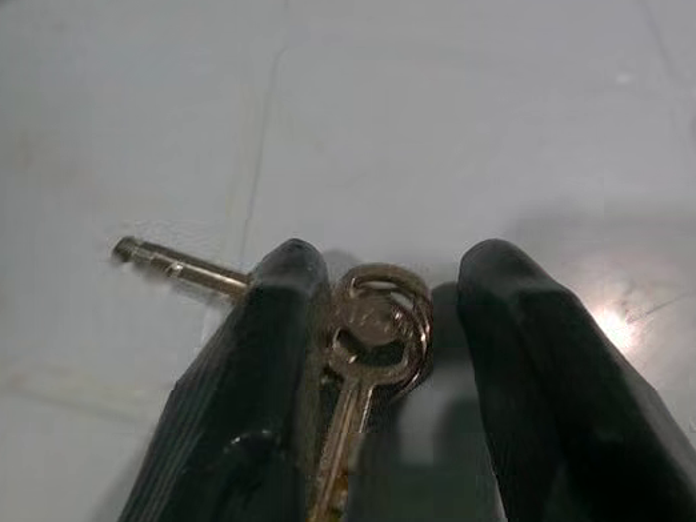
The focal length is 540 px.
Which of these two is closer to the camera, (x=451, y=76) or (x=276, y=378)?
(x=276, y=378)

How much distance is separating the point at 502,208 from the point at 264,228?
54mm

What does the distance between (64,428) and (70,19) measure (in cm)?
11.3

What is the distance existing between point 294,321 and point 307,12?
0.112m

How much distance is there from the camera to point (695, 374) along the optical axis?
106mm

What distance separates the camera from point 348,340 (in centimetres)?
10.3

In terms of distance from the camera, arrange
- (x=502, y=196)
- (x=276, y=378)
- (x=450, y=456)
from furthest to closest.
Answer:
(x=502, y=196), (x=450, y=456), (x=276, y=378)

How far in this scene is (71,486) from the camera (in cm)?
10.0

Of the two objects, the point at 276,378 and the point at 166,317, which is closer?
the point at 276,378

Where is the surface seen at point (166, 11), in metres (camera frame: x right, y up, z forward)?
(-0.052, 0.071, 0.152)

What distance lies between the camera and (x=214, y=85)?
0.140 meters

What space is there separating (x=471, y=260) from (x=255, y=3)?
104mm

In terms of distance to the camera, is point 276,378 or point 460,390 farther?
point 460,390

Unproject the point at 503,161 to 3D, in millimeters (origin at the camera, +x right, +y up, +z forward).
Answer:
(37, 24, 128)

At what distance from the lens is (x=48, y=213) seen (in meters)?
0.124

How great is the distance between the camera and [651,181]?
0.413 ft

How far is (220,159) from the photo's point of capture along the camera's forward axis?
0.130m

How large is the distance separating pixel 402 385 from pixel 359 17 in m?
0.103

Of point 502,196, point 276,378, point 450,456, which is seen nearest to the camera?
point 276,378

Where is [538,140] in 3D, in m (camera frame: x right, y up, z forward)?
(0.046, 0.029, 0.131)

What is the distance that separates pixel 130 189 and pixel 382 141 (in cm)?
6.1

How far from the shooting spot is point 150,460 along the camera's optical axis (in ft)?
0.205

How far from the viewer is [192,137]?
13.2 centimetres
